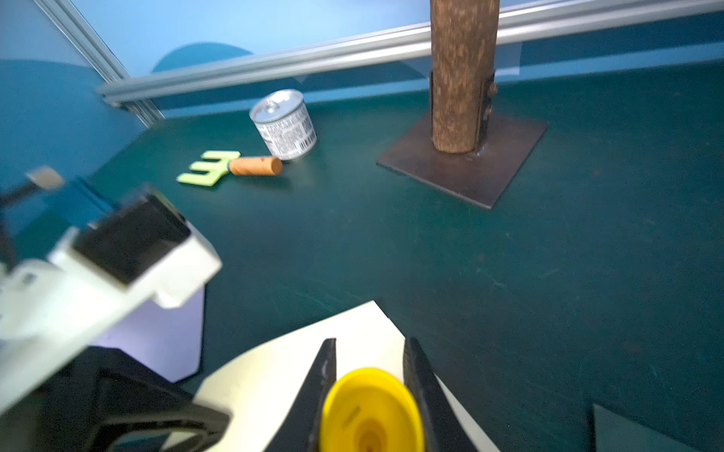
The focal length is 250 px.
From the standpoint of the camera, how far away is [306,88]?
1.604 ft

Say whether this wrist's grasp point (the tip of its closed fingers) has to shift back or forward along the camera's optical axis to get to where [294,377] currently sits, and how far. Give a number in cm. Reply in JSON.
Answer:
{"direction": "forward", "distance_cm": 9.2}

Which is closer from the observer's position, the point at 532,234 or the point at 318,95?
the point at 532,234

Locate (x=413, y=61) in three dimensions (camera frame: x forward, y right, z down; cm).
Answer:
(40.8, 8.3, -22.5)

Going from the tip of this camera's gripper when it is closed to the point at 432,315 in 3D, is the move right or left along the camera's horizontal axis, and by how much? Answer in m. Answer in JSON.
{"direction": "right", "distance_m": 0.049}

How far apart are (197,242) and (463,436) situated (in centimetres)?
12.1

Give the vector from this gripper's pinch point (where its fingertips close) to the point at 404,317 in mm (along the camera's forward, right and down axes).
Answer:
(104, 28, 27)

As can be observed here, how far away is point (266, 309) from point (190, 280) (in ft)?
0.405

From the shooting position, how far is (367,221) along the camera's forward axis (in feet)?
0.890

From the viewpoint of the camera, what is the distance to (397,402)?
2.78 inches

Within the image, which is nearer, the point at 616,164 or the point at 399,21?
the point at 616,164

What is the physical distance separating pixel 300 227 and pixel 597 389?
26.2 cm

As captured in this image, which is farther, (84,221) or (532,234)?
(532,234)

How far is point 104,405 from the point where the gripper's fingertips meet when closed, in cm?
12.3

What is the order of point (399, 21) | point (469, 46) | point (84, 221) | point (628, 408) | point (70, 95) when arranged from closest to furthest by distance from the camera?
point (84, 221) < point (628, 408) < point (469, 46) < point (399, 21) < point (70, 95)

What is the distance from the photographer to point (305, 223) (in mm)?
289

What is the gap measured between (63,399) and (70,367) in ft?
0.053

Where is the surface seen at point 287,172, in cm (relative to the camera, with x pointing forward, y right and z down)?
(36.2, -10.7, -5.1)

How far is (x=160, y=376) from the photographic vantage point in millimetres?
143

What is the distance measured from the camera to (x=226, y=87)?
1.739 feet

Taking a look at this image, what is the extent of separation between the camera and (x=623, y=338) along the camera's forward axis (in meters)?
0.162

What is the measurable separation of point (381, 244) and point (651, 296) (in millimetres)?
197

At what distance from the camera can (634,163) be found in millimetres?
246

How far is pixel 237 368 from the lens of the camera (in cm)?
19.7

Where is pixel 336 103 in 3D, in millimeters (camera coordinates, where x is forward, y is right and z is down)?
(471, -48, -186)

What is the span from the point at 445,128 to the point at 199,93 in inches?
21.67

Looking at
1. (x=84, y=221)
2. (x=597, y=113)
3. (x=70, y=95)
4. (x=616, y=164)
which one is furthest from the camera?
(x=70, y=95)
